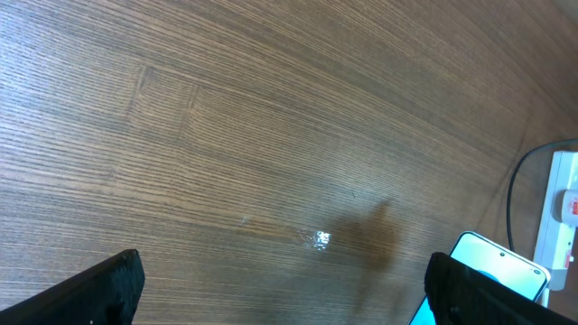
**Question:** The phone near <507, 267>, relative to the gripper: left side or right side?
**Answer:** right

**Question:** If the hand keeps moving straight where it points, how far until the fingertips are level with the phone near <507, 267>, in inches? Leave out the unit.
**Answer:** 3.9

